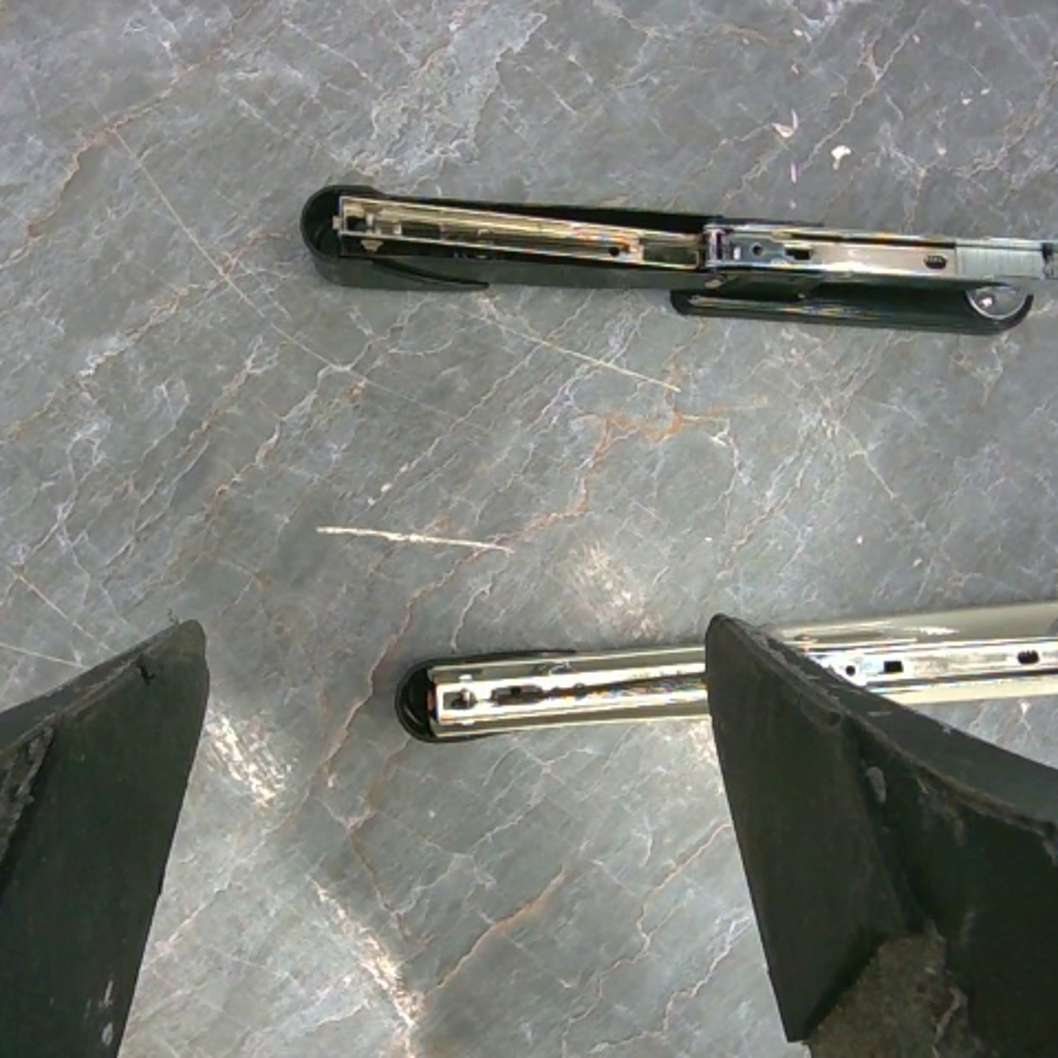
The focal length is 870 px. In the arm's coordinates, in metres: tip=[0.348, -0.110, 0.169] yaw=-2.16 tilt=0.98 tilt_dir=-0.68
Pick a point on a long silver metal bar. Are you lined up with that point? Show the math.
Long silver metal bar: pixel (1041, 649)
Where the gripper would land if it went straight down: (397, 632)
Offset right in the picture ~ 0.235 m
Offset up in the picture ~ -0.008 m
Picture right, in the arm's axes = (cos(yaw), sin(yaw)) = (cos(-2.16), sin(-2.16)) = (-0.556, -0.831)
Picture up, in the arm's axes = (-sin(yaw), cos(yaw)) = (0.831, -0.556)
Move = offset right * picture right + offset up * picture up = 0.235 * (-0.556, -0.831) + (-0.008) * (0.831, -0.556) = (-0.137, -0.191) m
New position = tip + move = (0.348, -0.110) + (-0.137, -0.191) = (0.211, -0.301) m
Length of the move = sqrt((-0.137)**2 + (-0.191)**2) = 0.235 m
Lined up (within 0.02 m)? 0.235 >= 0.02, so no
